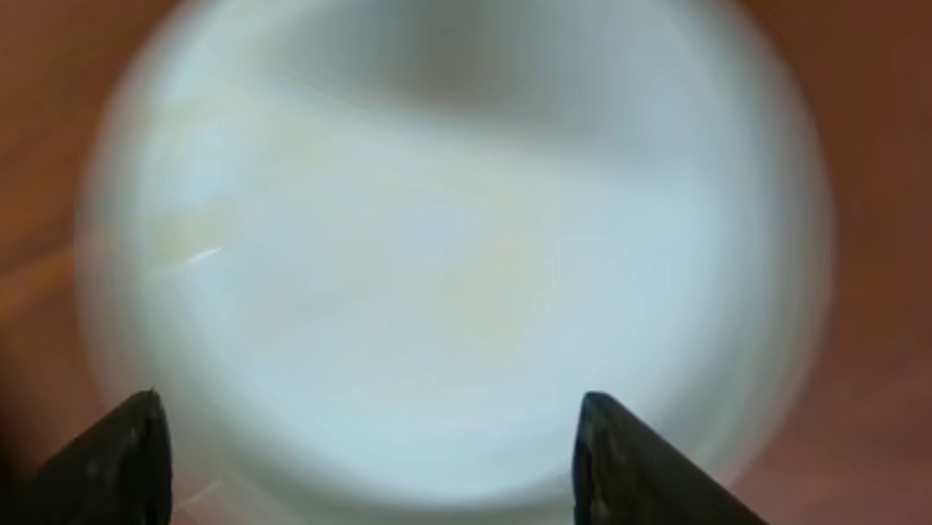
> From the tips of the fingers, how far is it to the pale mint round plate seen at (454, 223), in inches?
5.1
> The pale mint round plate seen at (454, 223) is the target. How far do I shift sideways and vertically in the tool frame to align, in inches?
right by 1.0 and down by 1.2
